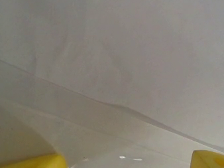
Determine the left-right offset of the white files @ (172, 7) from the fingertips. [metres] Roughly 0.018 metres to the right.
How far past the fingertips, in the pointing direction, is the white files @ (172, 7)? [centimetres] Close to 2.6 centimetres.
